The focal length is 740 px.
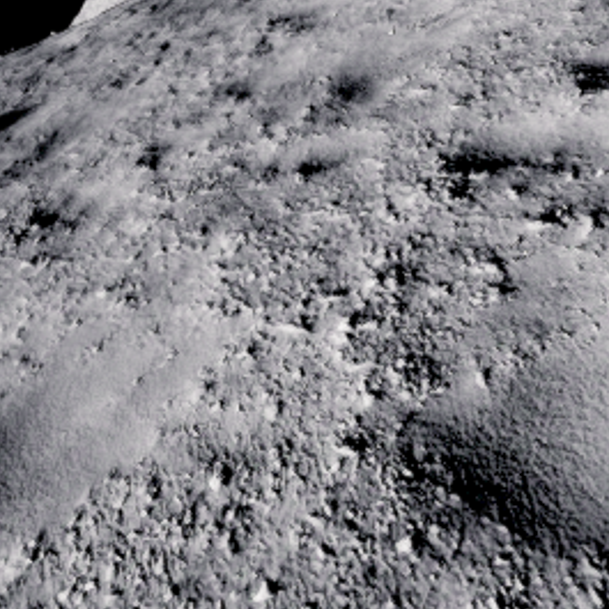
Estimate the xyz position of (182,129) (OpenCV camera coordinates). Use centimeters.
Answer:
(-109, -167, 715)

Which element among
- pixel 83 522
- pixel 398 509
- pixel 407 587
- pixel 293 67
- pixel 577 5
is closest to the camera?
pixel 407 587

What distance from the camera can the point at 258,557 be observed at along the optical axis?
2.75 m

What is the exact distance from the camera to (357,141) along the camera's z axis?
203 inches

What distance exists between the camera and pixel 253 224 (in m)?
4.84

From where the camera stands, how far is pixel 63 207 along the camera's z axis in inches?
267

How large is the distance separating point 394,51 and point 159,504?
457cm

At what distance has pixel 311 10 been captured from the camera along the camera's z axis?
8882 mm

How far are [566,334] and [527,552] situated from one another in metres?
0.93

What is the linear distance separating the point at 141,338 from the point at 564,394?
252cm

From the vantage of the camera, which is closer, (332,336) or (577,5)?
(332,336)

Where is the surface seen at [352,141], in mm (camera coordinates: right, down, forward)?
(364, -1177, 5195)

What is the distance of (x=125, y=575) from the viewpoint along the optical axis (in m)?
3.01

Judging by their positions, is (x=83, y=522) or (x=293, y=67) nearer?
(x=83, y=522)

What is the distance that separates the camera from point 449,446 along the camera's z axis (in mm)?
2678

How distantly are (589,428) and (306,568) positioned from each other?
1.07 meters

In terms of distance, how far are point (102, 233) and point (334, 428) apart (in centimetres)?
343

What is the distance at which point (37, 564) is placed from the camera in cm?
331

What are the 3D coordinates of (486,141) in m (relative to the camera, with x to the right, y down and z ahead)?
(1.11, -1.00, 4.30)

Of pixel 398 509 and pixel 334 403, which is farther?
pixel 334 403

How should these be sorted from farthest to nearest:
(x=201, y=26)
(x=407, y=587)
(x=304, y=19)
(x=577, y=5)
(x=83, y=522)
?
(x=201, y=26) > (x=304, y=19) > (x=577, y=5) > (x=83, y=522) > (x=407, y=587)

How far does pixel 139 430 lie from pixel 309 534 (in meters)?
1.26

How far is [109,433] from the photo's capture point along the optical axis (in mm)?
3786
